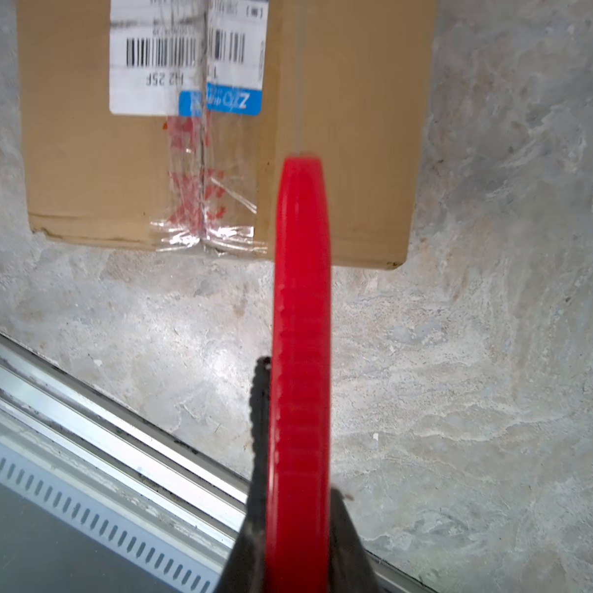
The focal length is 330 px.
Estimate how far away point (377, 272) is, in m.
0.293
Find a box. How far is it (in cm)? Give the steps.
Pixel: (348, 56)
Edge pixels: (22, 134), (420, 134)
Size in the image = 420 - 22 = 398 px
Actual size ≈ 20.1 cm
Depth = focal length * actual size / size in the image = 330 * 20.1 / 398 = 16.7 cm
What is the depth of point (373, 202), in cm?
16.3
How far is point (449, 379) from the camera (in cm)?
30.2
